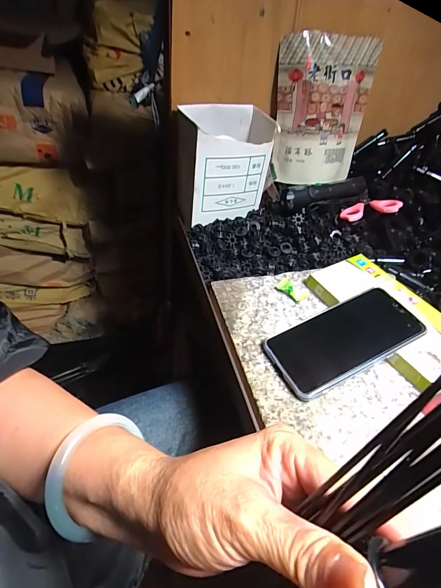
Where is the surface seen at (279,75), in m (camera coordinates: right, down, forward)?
(0.084, -0.310, 0.478)

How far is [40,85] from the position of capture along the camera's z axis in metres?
0.77

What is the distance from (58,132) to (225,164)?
57.9cm

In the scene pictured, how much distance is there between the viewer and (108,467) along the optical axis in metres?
0.18

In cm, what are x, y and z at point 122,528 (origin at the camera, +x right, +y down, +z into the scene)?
(-5.3, 12.6, 18.1)

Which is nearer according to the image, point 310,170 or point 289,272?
point 289,272

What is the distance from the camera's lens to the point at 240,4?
1.378 feet

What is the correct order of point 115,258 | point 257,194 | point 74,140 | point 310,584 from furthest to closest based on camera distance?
1. point 115,258
2. point 74,140
3. point 257,194
4. point 310,584

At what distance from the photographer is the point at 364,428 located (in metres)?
0.30

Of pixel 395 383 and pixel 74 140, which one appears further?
pixel 74 140

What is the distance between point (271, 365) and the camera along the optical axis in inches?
13.25

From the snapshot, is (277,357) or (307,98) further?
(307,98)

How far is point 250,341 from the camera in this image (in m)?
0.36

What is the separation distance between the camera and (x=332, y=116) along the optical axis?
499 millimetres

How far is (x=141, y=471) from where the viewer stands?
176 millimetres

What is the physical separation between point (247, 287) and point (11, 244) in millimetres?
926

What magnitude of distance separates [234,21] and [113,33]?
52.0cm

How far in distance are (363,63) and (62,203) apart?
803 millimetres

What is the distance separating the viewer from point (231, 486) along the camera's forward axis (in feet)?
0.48

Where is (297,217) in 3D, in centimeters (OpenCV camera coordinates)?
(12.0, -11.9, 52.4)

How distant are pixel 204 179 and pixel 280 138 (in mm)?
149

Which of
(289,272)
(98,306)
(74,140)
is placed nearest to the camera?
(289,272)

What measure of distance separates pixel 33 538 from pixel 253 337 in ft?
0.80
